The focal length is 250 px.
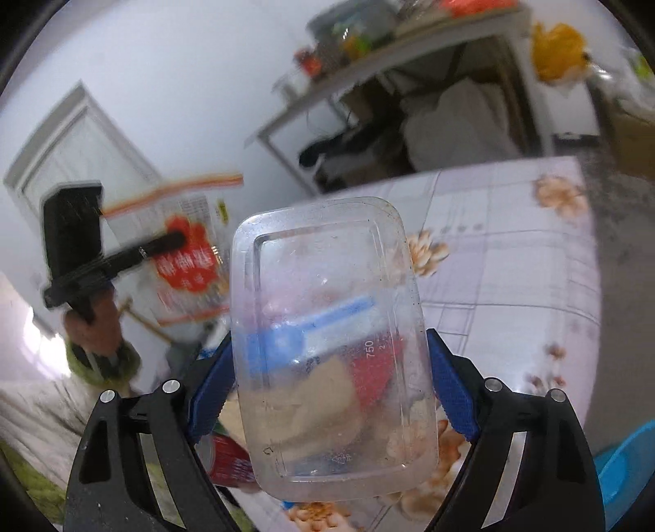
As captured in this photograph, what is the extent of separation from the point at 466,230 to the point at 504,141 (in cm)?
96.8

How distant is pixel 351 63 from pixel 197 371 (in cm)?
72.2

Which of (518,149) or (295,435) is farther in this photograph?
(518,149)

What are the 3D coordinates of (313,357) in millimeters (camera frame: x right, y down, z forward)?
(-8, 31, 86)

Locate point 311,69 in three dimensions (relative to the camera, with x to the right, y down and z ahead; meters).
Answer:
(-0.072, -0.623, 0.596)

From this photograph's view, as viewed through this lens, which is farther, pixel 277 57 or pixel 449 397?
pixel 277 57

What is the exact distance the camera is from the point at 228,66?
4.298ft

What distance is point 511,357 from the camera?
16.7 centimetres

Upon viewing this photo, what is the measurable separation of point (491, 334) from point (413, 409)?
161 millimetres

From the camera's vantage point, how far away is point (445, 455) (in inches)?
5.84

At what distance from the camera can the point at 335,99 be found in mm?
1349

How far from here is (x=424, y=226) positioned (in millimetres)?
338

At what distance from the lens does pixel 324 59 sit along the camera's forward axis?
563mm

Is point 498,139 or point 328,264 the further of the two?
point 498,139

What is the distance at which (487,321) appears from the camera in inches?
7.98

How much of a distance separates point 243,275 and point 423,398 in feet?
0.271

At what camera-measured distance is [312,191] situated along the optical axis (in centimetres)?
130.0

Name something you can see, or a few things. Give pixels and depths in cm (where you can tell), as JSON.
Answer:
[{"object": "red can", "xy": [229, 463], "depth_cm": 18.1}, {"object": "clear plastic food container", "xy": [328, 348]}]
